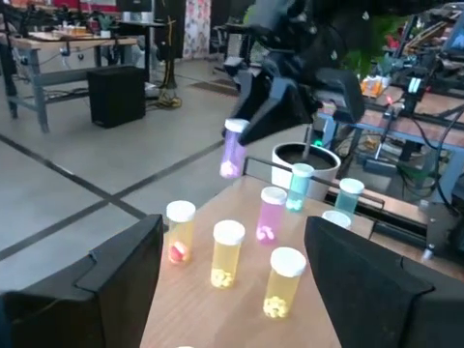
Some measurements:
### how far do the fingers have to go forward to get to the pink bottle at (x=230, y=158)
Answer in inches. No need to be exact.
Roughly 9 inches.

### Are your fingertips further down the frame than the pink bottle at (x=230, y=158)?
Yes.

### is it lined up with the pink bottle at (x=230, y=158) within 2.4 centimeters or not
No

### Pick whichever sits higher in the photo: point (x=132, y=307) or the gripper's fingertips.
The gripper's fingertips.

